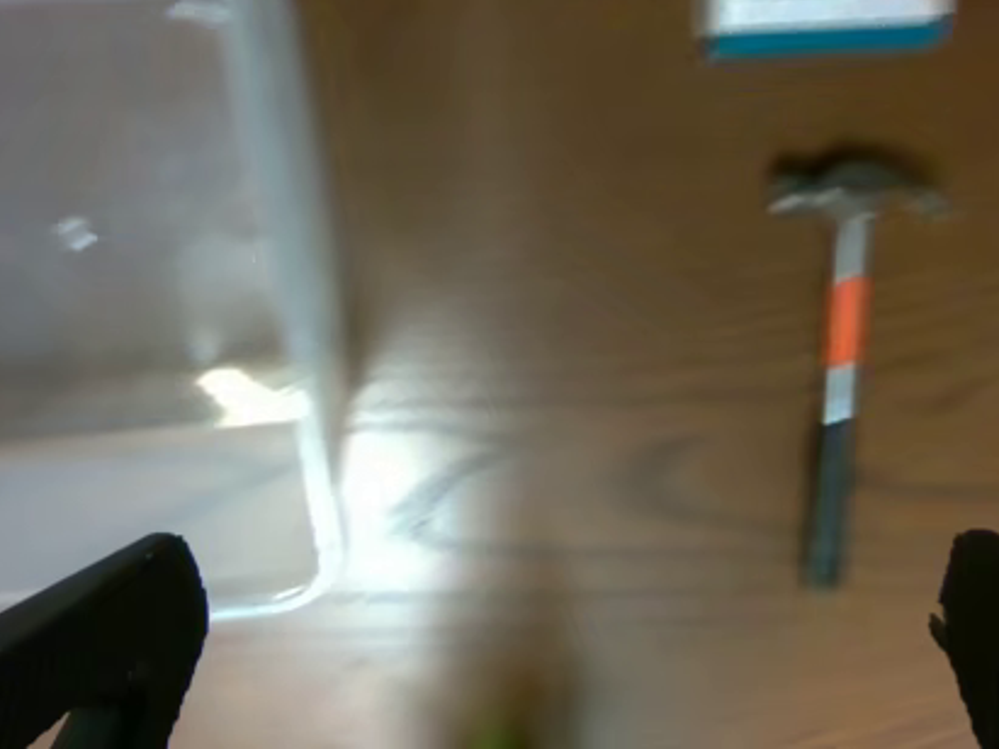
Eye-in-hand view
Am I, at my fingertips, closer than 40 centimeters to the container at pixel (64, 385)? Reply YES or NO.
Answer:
YES.
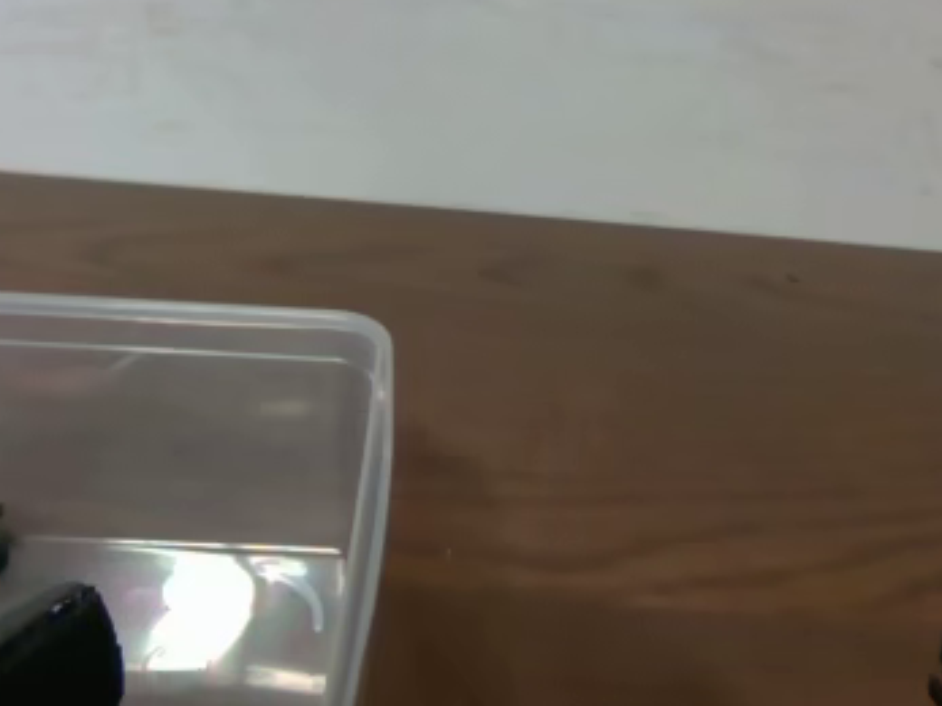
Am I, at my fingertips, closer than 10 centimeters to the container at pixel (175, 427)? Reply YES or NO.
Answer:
NO.
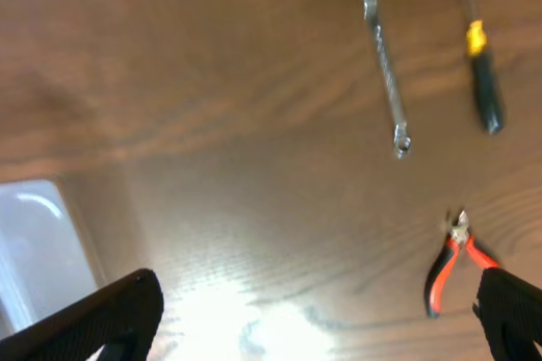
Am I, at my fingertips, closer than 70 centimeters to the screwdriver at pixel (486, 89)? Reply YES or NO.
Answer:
YES.
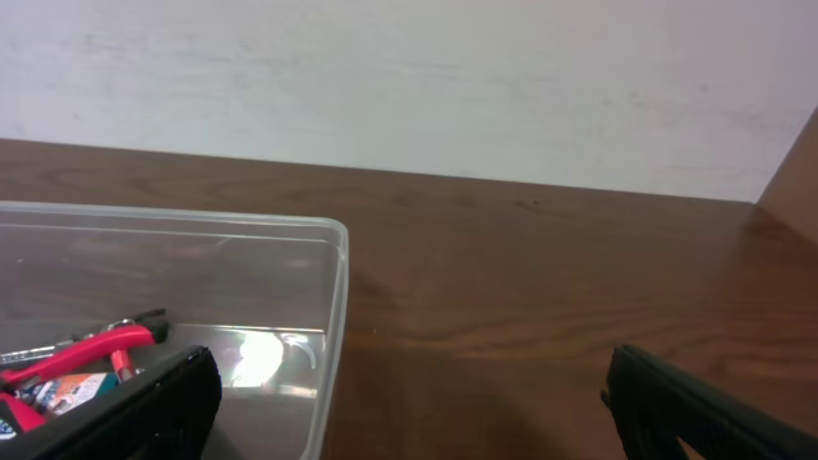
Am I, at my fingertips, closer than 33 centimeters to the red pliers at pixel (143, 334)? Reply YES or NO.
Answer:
YES.
